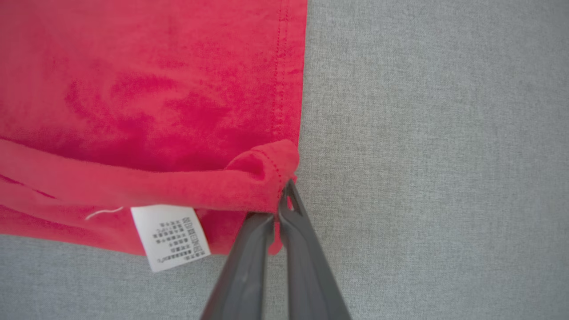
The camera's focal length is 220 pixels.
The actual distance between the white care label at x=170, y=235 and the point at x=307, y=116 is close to 0.098 metres.
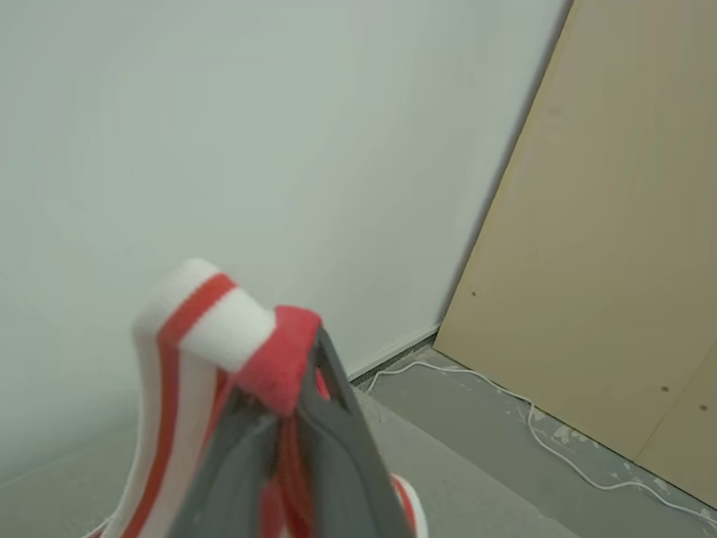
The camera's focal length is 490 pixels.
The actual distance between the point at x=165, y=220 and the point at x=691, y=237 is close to 0.984 metres.
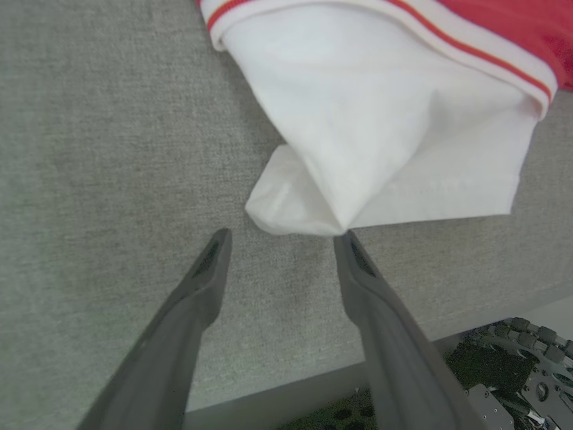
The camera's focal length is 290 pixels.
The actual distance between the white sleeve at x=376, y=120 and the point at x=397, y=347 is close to 0.055 metres.
